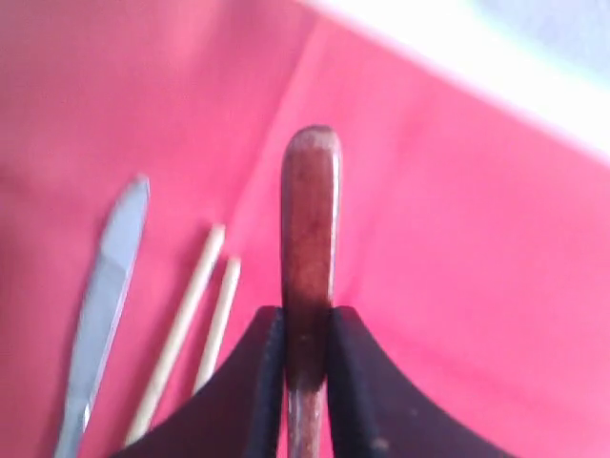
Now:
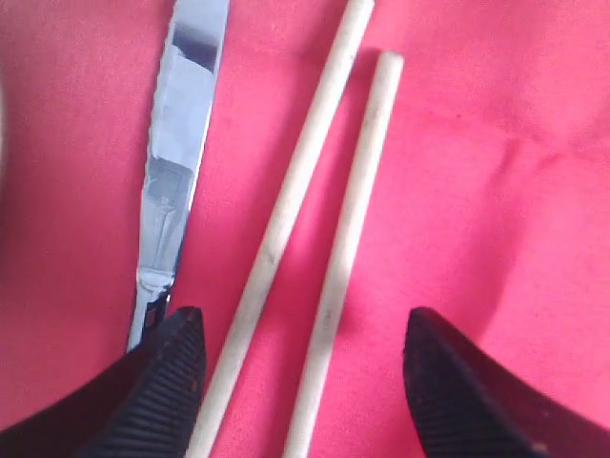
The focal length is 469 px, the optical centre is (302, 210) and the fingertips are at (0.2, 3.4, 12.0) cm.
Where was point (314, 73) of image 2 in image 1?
[187, 271]
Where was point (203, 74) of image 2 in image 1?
[122, 271]
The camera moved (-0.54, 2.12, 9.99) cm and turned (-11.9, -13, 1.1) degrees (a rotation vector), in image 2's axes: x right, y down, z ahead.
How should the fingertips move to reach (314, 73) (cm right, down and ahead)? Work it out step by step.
Match in image 1: (187, 271)
Lens distortion: small
Corrected for the turn = (187, 271) rotated by (11.9, 13, -1.1) degrees = (297, 174)
Disparity in y = 174 - 73 = 101 px
Pixels from centre = 174 - 210 = -36 px
Depth = (focal length * move down - pixels from centre * move ahead) / disparity = (469 * 2.12 - (-36) * 9.99) / 101 = (994.28 - (-359.64)) / 101 = 1353.92 / 101 = 13.4 cm
Right of the camera = (x - centre x) * depth / focal length = (314 - 302) * 13.4 / 469 = 0.3 cm
Down from the camera = (y - centre y) * depth / focal length = (73 - 210) * 13.4 / 469 = -3.9 cm
From the fingertips = (right, down, depth) - fingertips = (0.3, -3.9, 13.4) - (0.2, 3.4, 12.0) = (0.1, -7.3, 1.4) cm
Would closing now pinch that exact spot? no
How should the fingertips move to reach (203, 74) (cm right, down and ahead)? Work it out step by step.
Match in image 1: (122, 271)
Lens distortion: small
Corrected for the turn = (122, 271) rotated by (11.9, 13, -1.1) degrees = (237, 174)
Disparity in y = 174 - 74 = 100 px
Pixels from centre = 174 - 210 = -36 px
Depth = (focal length * move down - pixels from centre * move ahead) / disparity = (469 * 2.12 - (-36) * 9.99) / 100 = (994.28 - (-359.64)) / 100 = 1353.92 / 100 = 13.5 cm
Right of the camera = (x - centre x) * depth / focal length = (203 - 302) * 13.5 / 469 = -2.8 cm
Down from the camera = (y - centre y) * depth / focal length = (74 - 210) * 13.5 / 469 = -3.9 cm
From the fingertips = (right, down, depth) - fingertips = (-2.8, -3.9, 13.5) - (0.2, 3.4, 12.0) = (-3.0, -7.3, 1.5) cm
Would closing now pinch that exact spot? no
